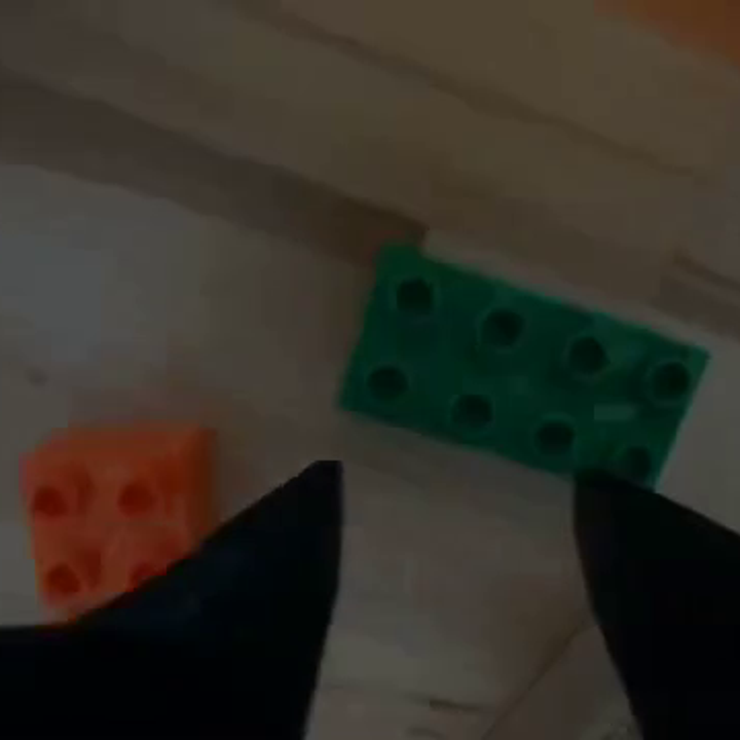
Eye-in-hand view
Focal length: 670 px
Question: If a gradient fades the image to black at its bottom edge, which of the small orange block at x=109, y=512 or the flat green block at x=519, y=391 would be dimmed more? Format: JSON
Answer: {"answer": "the small orange block"}

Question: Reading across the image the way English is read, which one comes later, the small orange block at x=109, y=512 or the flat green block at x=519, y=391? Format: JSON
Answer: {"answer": "the flat green block"}

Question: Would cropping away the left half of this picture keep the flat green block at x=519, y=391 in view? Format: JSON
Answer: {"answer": "yes"}

